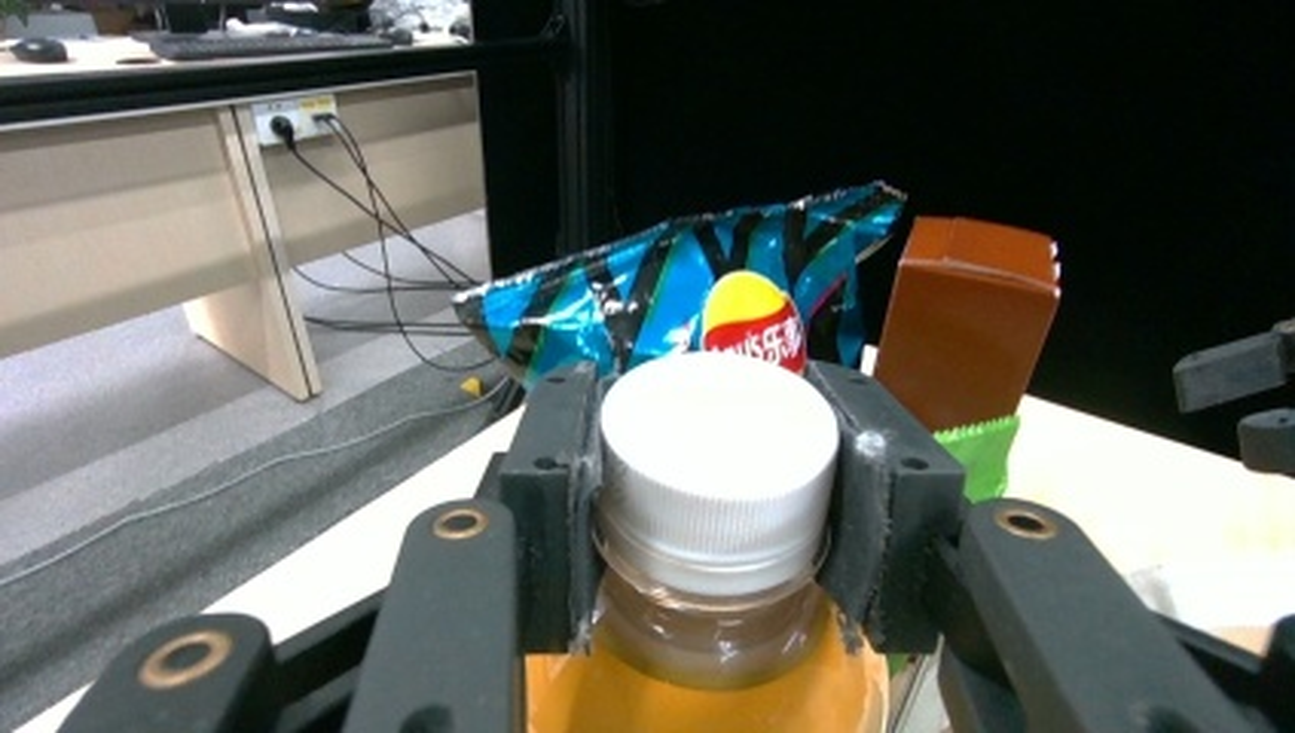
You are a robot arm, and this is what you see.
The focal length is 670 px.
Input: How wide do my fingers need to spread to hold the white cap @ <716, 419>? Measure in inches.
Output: 1.1in
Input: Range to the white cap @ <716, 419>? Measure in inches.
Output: 3.3in
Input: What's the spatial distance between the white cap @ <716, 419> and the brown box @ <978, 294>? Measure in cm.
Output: 16.2cm
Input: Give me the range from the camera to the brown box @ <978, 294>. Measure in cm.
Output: 21.1cm
